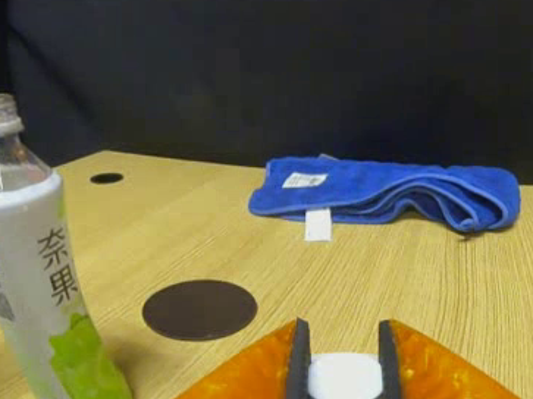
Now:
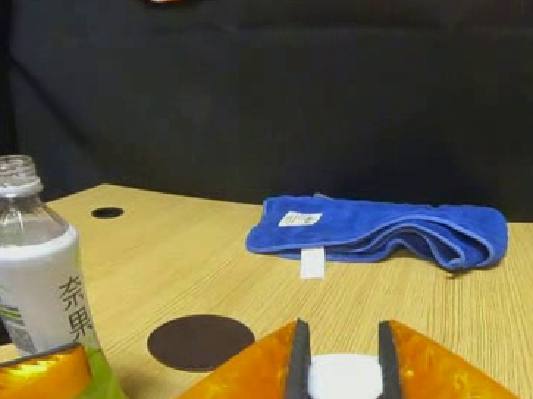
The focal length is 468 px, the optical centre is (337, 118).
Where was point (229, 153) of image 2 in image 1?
[231, 115]
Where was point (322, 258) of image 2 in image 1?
[328, 220]
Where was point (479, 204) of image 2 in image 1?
[490, 165]
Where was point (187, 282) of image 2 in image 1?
[185, 246]
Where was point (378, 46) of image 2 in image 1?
[384, 1]
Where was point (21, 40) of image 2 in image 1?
[19, 8]
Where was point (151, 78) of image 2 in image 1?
[151, 40]
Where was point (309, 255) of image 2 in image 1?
[314, 217]
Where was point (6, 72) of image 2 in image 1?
[4, 41]
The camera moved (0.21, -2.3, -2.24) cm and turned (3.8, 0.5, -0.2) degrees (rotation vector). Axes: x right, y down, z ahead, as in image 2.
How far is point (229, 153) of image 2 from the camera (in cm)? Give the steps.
Match in image 1: (231, 115)
Lens distortion: small
Without the rotation = (231, 115) rotated by (-3.8, -0.5, 0.2) degrees = (226, 146)
Parallax in y = 146 - 153 = -7 px, too small to triangulate
Estimated depth: about 74.0 cm
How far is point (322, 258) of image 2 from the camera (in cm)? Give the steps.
Match in image 1: (328, 220)
Lens distortion: too large to triangulate
Estimated depth: about 53.5 cm
